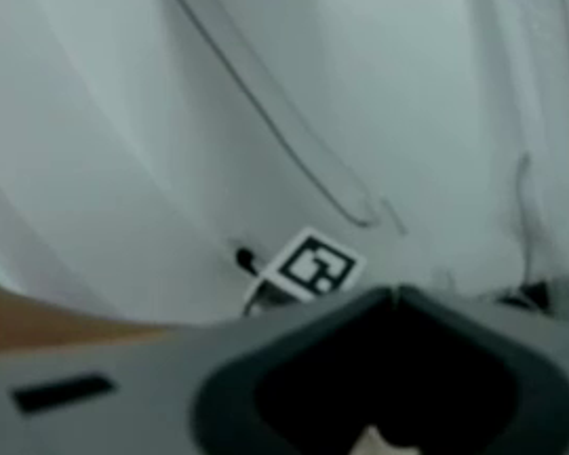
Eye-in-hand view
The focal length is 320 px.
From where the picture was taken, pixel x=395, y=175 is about 16.1 inches away.
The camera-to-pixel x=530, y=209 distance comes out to 14.3 inches.
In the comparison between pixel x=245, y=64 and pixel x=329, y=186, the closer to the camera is pixel x=245, y=64.
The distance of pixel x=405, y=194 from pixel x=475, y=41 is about 9.2 inches.
